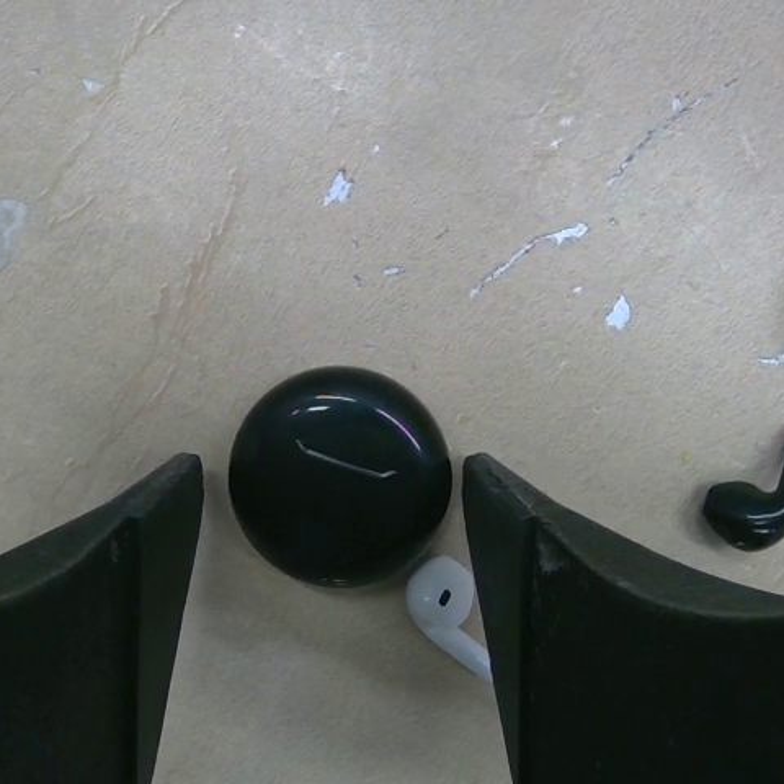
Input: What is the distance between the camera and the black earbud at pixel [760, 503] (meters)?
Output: 0.138 meters.
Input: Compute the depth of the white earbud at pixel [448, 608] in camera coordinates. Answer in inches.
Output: 5.7 inches.
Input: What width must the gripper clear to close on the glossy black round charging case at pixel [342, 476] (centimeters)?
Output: 4.8 centimeters.
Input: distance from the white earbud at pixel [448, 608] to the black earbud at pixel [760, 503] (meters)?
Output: 0.072 meters.
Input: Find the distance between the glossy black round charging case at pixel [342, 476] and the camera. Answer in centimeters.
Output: 13.4 centimeters.
